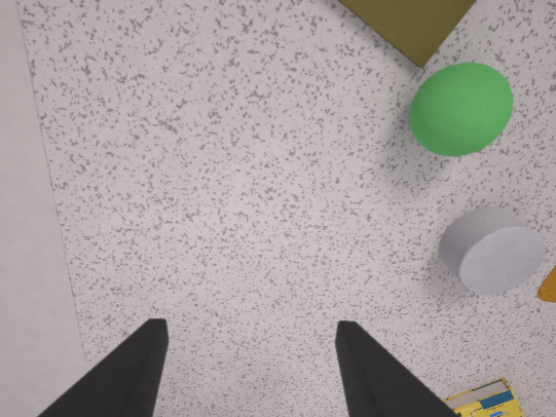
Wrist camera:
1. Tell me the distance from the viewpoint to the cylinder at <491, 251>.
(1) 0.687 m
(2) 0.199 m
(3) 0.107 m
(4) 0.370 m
2
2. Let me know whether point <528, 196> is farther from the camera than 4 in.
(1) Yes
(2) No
1
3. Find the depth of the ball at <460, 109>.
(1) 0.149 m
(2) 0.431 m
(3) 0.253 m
1
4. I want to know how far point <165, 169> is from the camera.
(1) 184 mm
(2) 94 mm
1
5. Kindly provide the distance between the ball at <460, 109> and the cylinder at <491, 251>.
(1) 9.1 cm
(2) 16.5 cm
1
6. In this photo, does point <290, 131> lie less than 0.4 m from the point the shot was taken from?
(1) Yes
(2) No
1
